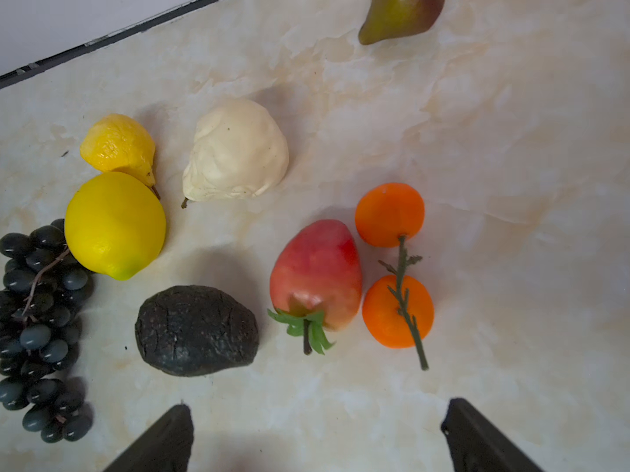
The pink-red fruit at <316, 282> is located 8.2 centimetres from the end effector's fingertips.
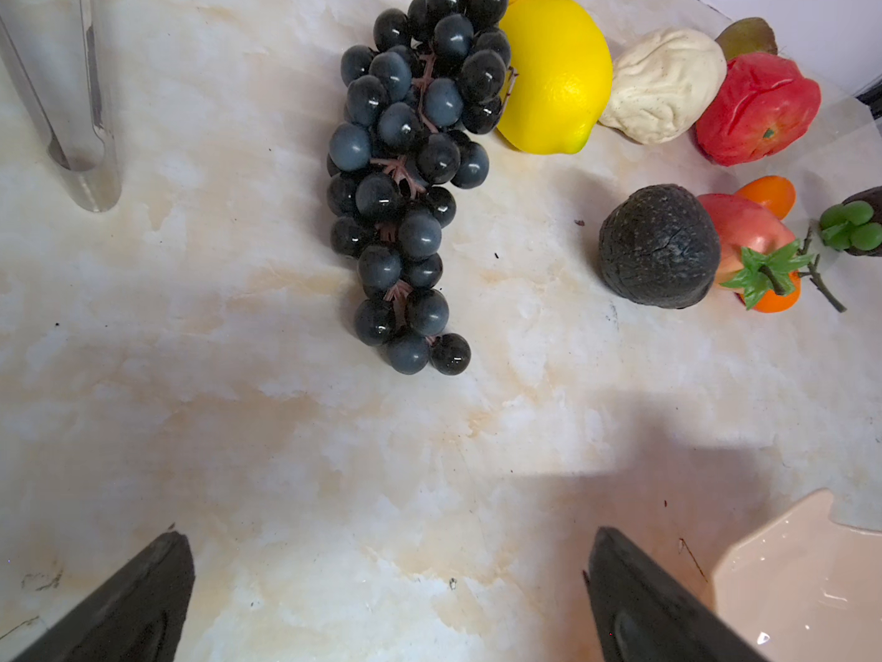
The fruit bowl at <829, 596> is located 27.2 centimetres from the end effector's fingertips.
